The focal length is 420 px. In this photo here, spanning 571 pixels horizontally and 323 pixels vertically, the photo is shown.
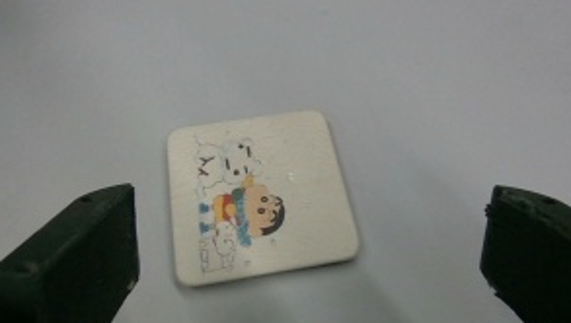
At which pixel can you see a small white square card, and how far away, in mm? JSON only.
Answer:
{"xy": [262, 197], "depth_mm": 137}

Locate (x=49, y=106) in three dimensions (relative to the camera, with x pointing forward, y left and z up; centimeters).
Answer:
(16.1, 9.2, 2.2)

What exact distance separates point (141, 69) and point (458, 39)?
131 millimetres

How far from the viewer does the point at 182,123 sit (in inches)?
6.21

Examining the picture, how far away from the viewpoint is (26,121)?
158mm

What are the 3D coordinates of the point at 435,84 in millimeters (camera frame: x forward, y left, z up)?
(168, -58, 30)

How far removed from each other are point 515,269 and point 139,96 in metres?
0.138

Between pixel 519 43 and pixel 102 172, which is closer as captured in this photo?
pixel 102 172

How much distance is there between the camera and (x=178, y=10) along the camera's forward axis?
0.612ft

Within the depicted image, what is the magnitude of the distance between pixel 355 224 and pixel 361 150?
0.094 ft

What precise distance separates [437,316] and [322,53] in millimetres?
107

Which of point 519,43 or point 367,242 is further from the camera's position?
point 519,43

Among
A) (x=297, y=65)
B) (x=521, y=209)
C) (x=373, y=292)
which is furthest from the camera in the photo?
(x=297, y=65)

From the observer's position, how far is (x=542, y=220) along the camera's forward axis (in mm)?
77

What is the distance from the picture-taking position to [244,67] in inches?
6.75

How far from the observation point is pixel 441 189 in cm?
14.6

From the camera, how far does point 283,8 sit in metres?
0.187

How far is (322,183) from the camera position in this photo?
14.1cm
